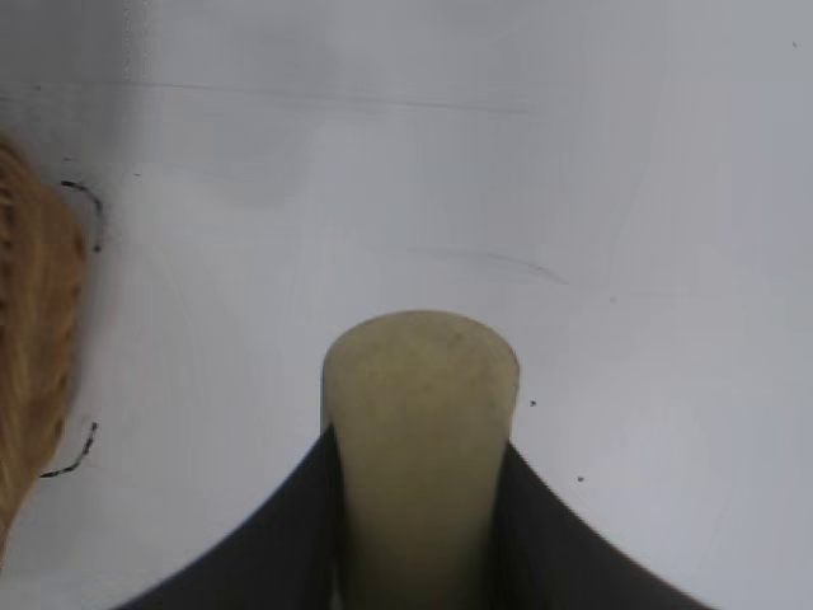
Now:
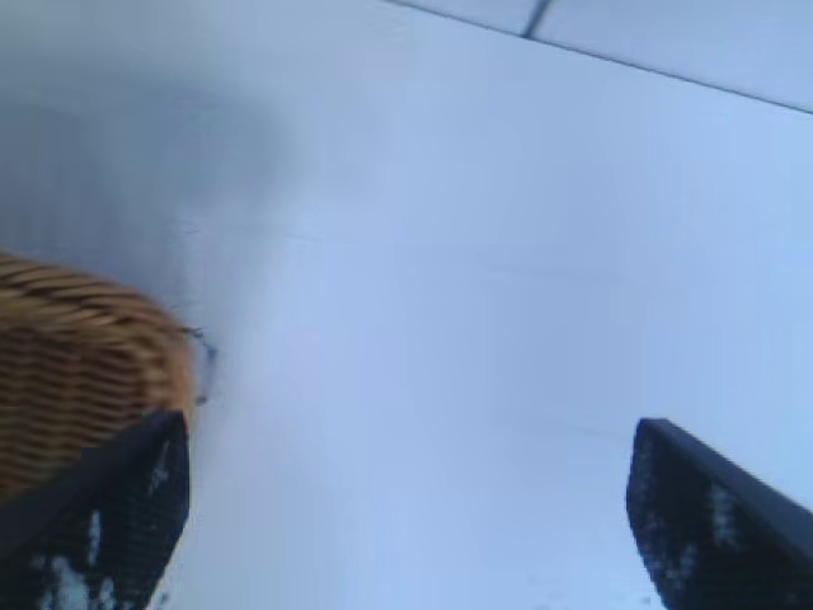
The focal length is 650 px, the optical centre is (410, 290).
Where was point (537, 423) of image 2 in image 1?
[439, 239]
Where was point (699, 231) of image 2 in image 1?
[590, 45]
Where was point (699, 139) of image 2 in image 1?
out of view
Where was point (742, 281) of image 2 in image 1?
[632, 92]
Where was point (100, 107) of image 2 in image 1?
out of view
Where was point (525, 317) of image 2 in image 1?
[423, 138]
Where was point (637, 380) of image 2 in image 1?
[531, 194]
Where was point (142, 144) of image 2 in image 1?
out of view
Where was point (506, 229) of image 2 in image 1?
[402, 52]
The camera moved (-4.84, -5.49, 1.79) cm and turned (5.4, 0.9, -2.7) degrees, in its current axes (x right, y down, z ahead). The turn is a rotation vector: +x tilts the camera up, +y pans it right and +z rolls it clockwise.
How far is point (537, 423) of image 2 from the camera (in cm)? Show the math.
Match in image 1: (439, 239)
Lens distortion: small
Corrected for the turn = (439, 239) rotated by (-5.4, -0.9, 2.7) degrees = (430, 302)
Parallax in y = 302 - 423 = -121 px
Pixels from centre = 302 - 290 = 12 px
Depth = (focal length × move down - pixels from centre × move ahead) / parallax = (650 × (-5.49) - 12 × 1.79) / (-121) = (-3568.5 - 21.48) / (-121) = -3589.98 / (-121) = 29.7 cm
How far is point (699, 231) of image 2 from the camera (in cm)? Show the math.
Match in image 1: (590, 45)
Lens distortion: small
Corrected for the turn = (590, 45) rotated by (-5.4, -0.9, 2.7) degrees = (583, 122)
Parallax in x = 583 - 699 = -116 px
Pixels from centre = 583 - 410 = 173 px
Depth = (focal length × move right - pixels from centre × move ahead) / parallax = (650 × (-4.84) - 173 × 1.79) / (-116) = (-3146 - 309.67) / (-116) = -3455.67 / (-116) = 29.8 cm
